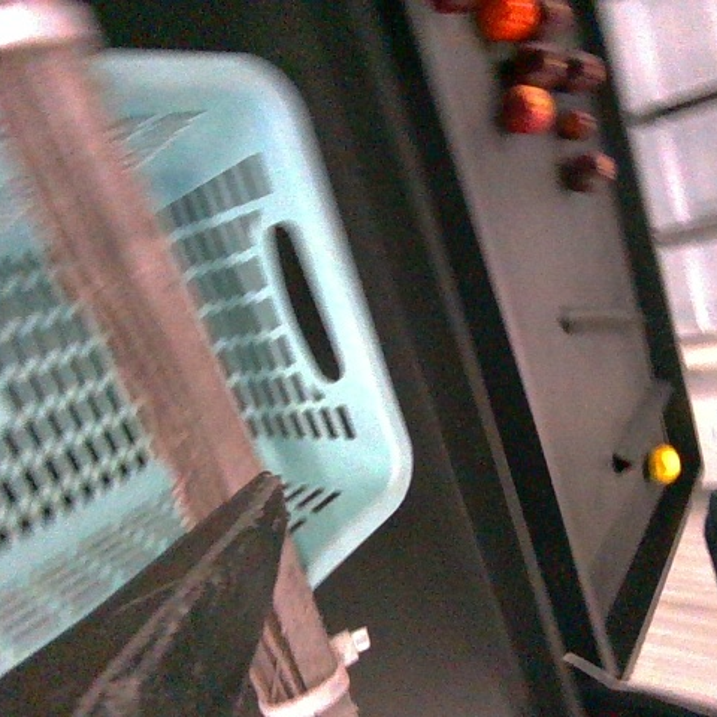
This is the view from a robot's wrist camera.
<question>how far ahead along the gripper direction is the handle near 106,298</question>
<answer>6.9 centimetres</answer>
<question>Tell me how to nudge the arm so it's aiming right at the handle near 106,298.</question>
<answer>left 9.8 centimetres and up 0.6 centimetres</answer>
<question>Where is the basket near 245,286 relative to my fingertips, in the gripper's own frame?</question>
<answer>left 14.2 centimetres, down 8.8 centimetres and forward 30.5 centimetres</answer>
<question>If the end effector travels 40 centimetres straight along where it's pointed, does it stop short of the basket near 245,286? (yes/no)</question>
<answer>no</answer>
